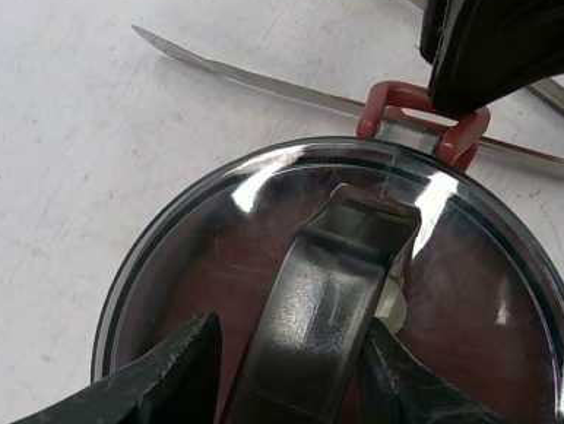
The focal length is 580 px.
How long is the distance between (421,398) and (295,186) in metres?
0.09

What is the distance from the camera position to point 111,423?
0.08 meters

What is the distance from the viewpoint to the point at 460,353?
14.8 centimetres

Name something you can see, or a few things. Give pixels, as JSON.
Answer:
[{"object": "grey see-through top cover", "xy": [494, 334]}]

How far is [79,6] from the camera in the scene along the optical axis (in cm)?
37.6

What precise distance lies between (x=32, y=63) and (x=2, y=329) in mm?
170

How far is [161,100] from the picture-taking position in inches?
13.88

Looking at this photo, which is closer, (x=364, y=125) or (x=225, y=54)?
(x=364, y=125)

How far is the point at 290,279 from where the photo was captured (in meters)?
0.12

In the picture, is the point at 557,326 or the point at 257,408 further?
the point at 557,326

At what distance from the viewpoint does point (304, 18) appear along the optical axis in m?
0.34

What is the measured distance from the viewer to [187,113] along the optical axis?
0.35 metres

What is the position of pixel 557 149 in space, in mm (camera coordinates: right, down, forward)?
(141, -32, 289)

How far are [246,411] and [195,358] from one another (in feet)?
0.05

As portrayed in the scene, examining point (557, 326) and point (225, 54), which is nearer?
point (557, 326)

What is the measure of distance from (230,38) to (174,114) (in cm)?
5.5

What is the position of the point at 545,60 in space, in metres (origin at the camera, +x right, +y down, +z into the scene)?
(0.068, -0.039, 0.148)

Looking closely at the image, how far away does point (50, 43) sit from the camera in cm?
37.9
